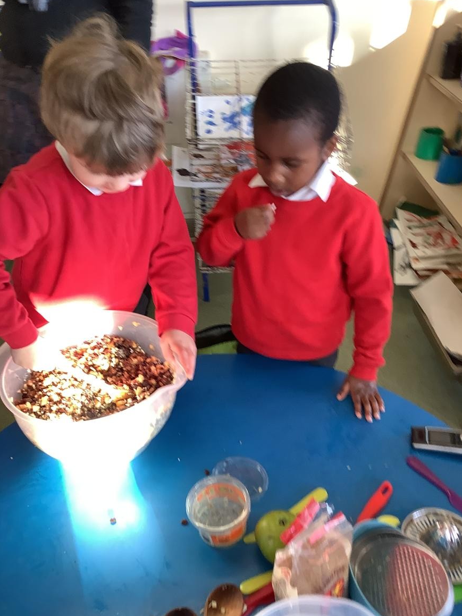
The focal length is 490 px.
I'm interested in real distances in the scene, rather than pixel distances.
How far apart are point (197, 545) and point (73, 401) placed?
0.30 meters

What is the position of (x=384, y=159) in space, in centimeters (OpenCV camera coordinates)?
(82, -79, 261)

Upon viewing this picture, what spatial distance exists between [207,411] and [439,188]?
1.83 meters

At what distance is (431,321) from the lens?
196 centimetres

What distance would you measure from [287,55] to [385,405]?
185 centimetres

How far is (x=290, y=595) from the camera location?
574 mm

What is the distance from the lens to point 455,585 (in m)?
0.65

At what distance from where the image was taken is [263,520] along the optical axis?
697 millimetres

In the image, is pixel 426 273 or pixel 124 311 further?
pixel 426 273

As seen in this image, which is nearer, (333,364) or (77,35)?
(77,35)

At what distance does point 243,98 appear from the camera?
195 centimetres

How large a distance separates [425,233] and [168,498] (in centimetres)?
211

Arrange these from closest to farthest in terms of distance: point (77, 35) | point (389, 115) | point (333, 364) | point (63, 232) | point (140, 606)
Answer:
point (140, 606) → point (77, 35) → point (63, 232) → point (333, 364) → point (389, 115)

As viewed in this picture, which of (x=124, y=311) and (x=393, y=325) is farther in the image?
(x=393, y=325)

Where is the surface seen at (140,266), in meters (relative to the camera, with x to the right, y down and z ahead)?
(-0.19, -0.09, 1.02)

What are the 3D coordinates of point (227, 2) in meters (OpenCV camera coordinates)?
(-0.01, -1.17, 1.88)

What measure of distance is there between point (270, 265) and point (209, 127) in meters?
1.12

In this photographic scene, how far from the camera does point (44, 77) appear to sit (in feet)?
2.41

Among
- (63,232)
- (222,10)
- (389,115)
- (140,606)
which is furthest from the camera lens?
(389,115)

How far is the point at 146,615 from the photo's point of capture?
0.63 meters

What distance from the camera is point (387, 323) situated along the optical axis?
0.99 meters

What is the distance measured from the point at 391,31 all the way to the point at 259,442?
7.03 ft

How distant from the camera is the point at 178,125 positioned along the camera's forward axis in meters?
2.32
